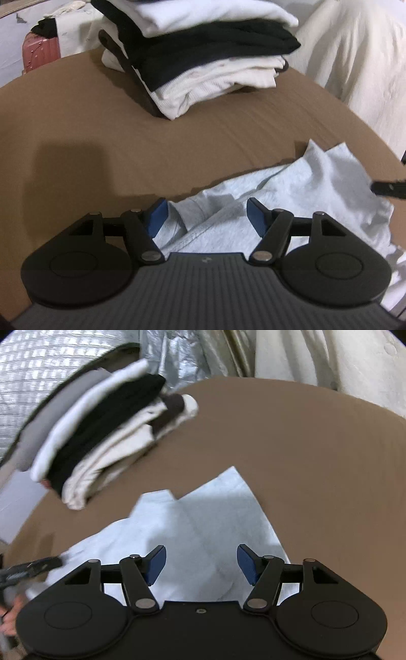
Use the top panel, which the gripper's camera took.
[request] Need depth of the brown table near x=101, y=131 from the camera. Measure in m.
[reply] approx. 0.219 meters
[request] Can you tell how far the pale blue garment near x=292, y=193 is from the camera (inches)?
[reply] approx. 8.5 inches
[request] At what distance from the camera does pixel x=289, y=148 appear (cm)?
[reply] approx. 28.9 centimeters
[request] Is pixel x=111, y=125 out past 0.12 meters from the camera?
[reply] yes
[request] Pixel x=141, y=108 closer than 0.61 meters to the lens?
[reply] yes
